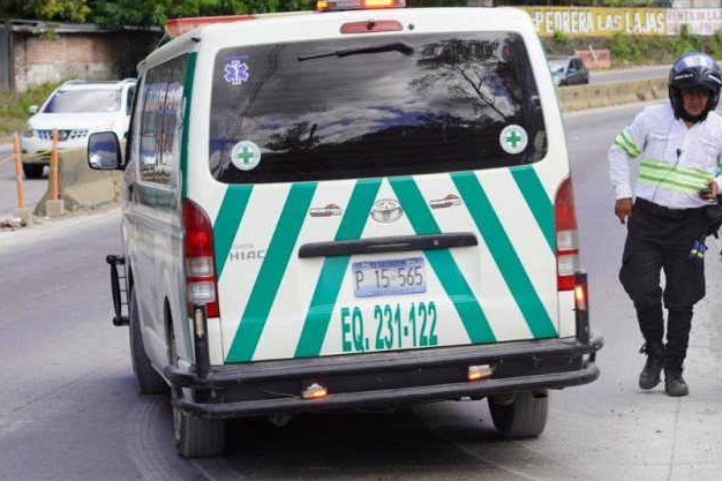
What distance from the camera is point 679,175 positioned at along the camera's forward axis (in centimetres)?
903

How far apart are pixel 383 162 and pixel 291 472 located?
5.25ft

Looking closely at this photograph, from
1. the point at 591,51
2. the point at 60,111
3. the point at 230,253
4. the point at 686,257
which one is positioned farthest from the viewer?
the point at 591,51

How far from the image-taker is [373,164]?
23.6 feet

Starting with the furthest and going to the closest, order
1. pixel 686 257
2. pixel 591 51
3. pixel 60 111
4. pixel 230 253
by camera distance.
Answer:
1. pixel 591 51
2. pixel 60 111
3. pixel 686 257
4. pixel 230 253

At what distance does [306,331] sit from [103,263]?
10.4m

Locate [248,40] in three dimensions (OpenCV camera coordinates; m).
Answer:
(-0.49, -0.87, 7.13)

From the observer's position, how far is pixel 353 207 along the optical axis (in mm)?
7153

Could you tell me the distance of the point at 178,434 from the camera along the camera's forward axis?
26.7ft

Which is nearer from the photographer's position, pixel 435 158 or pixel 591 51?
pixel 435 158

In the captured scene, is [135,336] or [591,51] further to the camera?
[591,51]

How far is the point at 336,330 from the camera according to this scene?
23.5 feet

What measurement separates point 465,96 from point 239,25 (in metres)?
1.05

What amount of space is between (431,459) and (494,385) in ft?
2.73

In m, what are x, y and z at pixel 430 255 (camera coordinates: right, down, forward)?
(0.31, 0.07, 7.25)

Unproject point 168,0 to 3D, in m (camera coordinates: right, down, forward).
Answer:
(-5.97, -7.47, 51.05)

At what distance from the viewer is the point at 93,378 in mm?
10799

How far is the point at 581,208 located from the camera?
21607mm

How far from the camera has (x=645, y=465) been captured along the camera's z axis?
24.8 ft

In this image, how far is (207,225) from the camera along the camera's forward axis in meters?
7.09

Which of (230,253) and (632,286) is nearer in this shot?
(230,253)

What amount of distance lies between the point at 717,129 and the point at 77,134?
20.9 m

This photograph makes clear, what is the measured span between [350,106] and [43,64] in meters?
43.7
